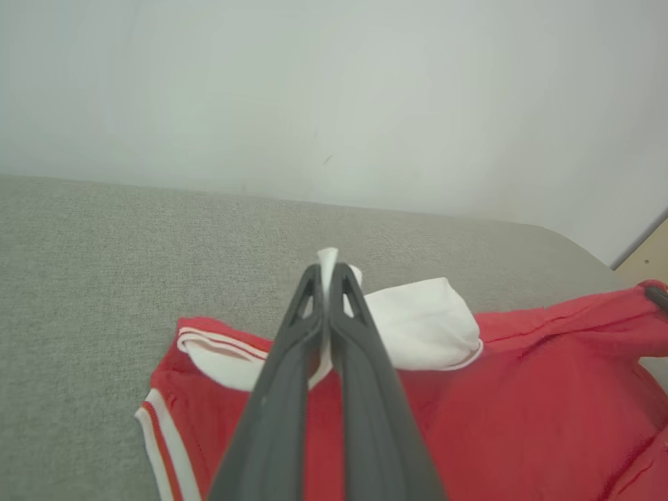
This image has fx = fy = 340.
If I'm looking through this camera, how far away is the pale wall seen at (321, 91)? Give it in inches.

18.7 inches

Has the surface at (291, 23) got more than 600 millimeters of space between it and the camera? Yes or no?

no

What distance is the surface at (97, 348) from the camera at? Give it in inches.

6.6 inches

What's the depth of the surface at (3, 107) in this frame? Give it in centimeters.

34.5 centimeters

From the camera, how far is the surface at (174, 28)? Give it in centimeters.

37.0 centimeters

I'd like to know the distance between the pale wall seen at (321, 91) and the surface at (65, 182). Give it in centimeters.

33.0 centimeters

